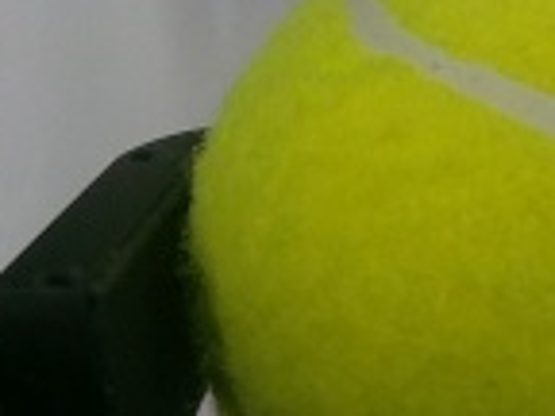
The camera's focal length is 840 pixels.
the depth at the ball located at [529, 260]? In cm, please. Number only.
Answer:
6.5
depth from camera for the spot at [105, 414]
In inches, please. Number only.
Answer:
3.1
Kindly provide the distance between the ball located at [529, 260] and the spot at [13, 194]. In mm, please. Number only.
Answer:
244
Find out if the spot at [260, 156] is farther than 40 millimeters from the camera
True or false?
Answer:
True.
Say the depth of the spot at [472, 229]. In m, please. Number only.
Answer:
0.067
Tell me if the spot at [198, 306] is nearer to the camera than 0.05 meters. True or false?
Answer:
False.
